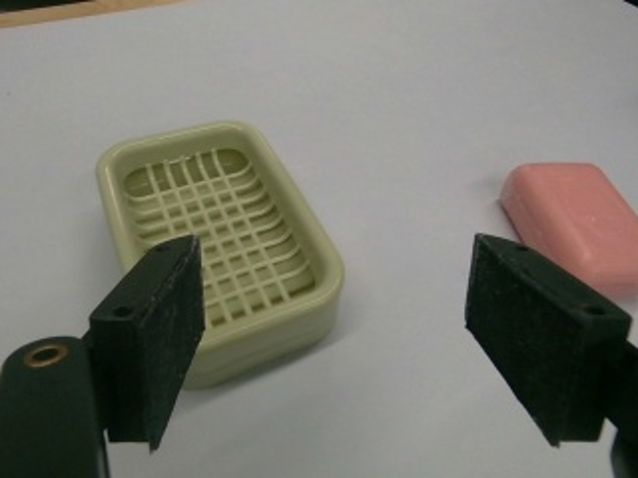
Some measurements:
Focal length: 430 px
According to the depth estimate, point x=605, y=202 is 23.0 cm from the camera.
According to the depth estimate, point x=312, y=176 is 25.4 cm from the camera.
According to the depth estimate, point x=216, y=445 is 15.9 cm from the camera.
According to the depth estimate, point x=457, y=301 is 21.4 cm from the camera.
